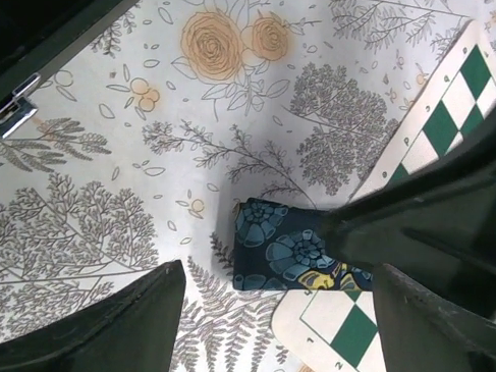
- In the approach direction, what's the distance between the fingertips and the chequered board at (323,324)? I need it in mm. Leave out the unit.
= 62
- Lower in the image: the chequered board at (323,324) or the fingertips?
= the chequered board at (323,324)
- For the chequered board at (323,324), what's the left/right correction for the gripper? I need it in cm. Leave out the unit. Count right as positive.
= 3
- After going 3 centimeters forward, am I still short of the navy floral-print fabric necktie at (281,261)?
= yes
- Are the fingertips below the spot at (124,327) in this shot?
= no
